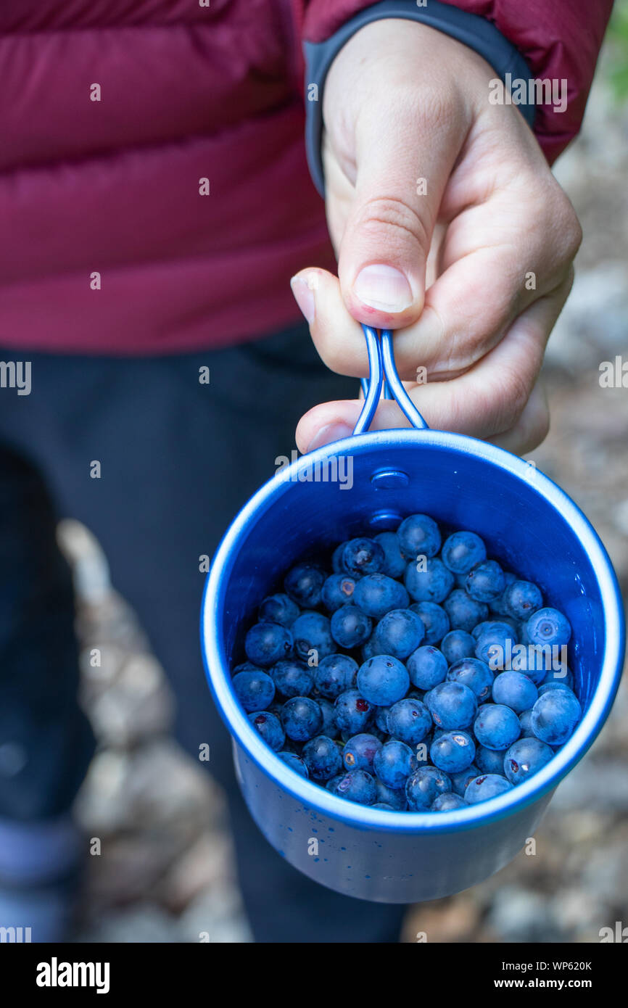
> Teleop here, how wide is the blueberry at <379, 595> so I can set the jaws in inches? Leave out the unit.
0.5
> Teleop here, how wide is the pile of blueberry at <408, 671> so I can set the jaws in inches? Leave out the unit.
2.8
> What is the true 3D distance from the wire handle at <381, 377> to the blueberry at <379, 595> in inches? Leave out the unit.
1.9
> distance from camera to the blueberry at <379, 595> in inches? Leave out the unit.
10.1
